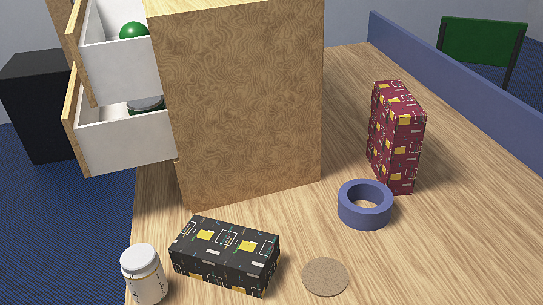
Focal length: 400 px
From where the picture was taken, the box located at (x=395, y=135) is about 797 millimeters away.
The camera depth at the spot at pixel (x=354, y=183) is 863 millimeters.
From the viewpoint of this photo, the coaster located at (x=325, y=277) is 720 millimeters away.
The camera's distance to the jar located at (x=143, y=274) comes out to 649 millimeters.
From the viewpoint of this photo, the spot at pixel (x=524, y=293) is 675 millimeters away.
